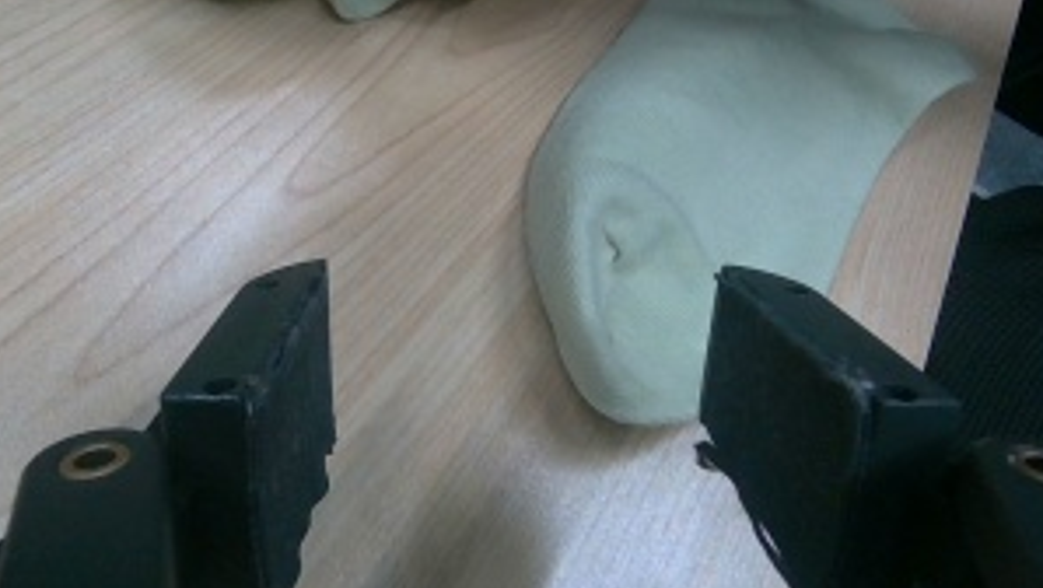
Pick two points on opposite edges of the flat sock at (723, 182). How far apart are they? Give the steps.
Actual size ≈ 7.2 cm
Edges: (579, 83), (839, 261)
Apparent size = √((839 − 579)² + (261 − 83)²) = 315 px
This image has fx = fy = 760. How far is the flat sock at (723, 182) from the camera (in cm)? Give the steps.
Distance from the camera = focal length × actual size ÷ apparent size = 760 × 7.2 ÷ 315 = 17.4 cm
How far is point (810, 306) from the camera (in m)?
0.087
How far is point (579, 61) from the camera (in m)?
0.188
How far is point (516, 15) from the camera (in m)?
0.191
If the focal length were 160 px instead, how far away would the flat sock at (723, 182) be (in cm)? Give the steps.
Distance from the camera = focal length × actual size ÷ apparent size = 160 × 7.2 ÷ 315 = 3.7 cm
